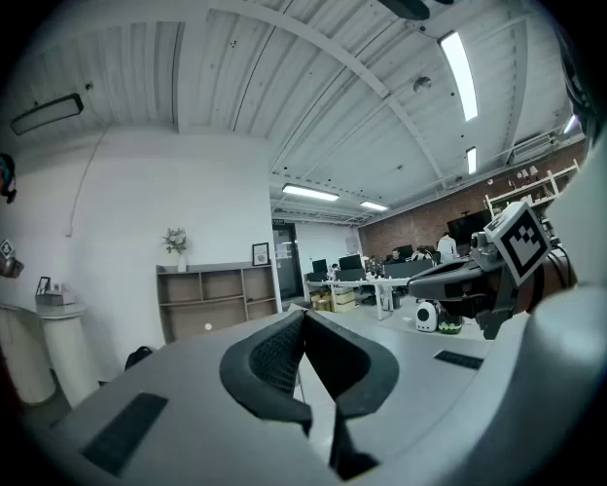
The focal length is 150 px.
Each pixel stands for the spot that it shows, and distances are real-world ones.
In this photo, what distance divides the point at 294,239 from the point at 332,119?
11.741 feet

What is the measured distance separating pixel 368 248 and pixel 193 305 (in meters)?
5.969

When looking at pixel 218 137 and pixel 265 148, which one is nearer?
pixel 218 137

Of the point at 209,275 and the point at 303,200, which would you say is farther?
the point at 303,200

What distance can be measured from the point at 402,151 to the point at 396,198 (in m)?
2.404

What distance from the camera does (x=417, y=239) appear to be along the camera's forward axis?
4.288 meters

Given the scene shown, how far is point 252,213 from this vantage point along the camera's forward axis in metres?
1.380

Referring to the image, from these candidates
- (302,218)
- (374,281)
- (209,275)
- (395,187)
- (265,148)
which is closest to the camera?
(209,275)

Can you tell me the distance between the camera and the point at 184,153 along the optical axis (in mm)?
1084

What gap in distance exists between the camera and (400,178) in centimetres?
310.2

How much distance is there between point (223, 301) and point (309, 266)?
147.89 inches

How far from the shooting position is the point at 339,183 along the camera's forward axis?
3.185 meters

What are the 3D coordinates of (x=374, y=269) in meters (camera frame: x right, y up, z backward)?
(1.453, -0.546, -2.842)

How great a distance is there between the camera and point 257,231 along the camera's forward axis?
4.512ft

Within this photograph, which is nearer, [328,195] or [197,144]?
[197,144]

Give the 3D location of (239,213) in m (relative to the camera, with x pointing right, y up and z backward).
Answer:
(-0.602, 0.276, -1.312)

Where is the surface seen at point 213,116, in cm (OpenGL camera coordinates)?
(-101.4, 142.0, -118.7)

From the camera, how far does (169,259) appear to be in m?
0.907

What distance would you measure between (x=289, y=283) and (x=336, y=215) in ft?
9.326

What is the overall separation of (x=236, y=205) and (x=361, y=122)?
1.789 m

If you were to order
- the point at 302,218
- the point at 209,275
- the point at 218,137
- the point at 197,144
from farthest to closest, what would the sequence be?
the point at 302,218
the point at 218,137
the point at 197,144
the point at 209,275

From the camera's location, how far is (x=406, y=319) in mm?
2147

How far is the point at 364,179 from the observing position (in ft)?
10.179
